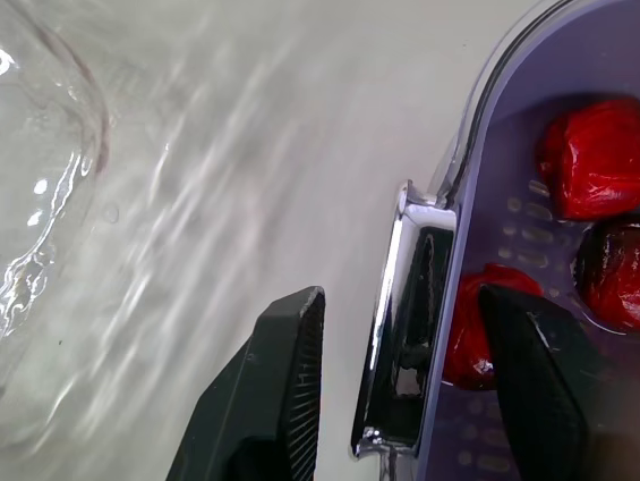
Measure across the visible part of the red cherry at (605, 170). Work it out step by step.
Physical span ≈ 2.6 cm
Endpoints: (584, 109), (620, 213)
Span in the image = √((620 − 584)² + (213 − 109)²) = 110 px
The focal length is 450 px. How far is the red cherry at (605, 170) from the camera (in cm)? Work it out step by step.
Distance from the camera = focal length × physical span / span in the image = 450 × 2.6 / 110 = 10.6 cm
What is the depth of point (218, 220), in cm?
14.8
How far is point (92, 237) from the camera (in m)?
0.146
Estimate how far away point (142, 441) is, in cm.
14.6
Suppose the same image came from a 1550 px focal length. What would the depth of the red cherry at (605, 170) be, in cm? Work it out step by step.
Distance from the camera = focal length × physical span / span in the image = 1550 × 2.6 / 110 = 36.6 cm
